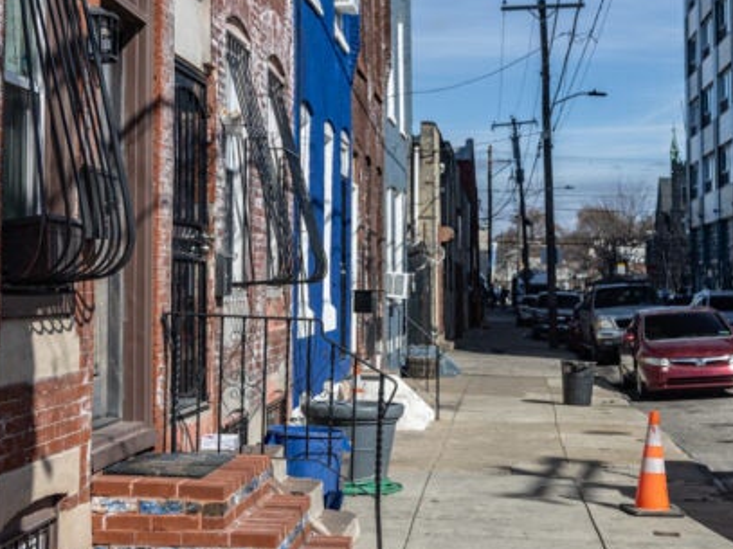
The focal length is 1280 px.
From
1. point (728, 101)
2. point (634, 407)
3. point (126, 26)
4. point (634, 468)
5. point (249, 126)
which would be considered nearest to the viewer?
point (126, 26)

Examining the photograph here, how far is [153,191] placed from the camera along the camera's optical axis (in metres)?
7.84

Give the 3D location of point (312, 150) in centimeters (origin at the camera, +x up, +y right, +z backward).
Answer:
(147, -64, -1510)

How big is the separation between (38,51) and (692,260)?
199 ft

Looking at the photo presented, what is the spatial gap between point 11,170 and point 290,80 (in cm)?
702

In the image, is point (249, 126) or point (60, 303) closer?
point (60, 303)

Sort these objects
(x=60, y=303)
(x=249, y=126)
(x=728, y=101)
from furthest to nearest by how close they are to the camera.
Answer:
(x=728, y=101) → (x=249, y=126) → (x=60, y=303)

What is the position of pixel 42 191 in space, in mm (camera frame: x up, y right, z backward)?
(364, -1427, -5589)

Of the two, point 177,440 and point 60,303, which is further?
point 177,440

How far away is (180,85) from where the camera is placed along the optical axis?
8.82m

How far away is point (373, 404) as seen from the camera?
1098 centimetres

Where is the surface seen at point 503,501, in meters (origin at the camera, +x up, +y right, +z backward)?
(-1.90, 1.14, -10.89)

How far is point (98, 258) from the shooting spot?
625cm

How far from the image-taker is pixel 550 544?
915cm

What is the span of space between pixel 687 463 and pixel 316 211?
5.02 meters

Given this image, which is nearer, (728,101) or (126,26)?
(126,26)

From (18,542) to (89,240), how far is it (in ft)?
4.69

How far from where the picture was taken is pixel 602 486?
11.8 meters

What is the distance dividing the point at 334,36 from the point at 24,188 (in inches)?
421

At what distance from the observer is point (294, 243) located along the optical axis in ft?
40.9

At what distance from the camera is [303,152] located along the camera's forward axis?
14.4 m

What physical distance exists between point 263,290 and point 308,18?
4365mm

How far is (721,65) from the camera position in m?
54.5
